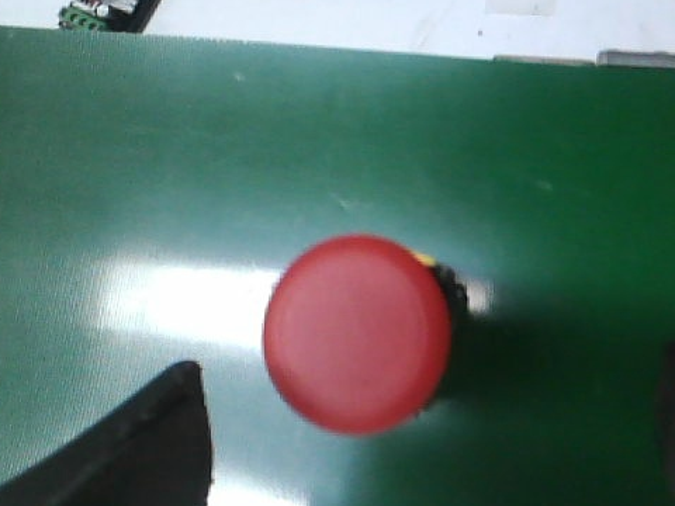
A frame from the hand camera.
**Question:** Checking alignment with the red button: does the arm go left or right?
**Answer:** left

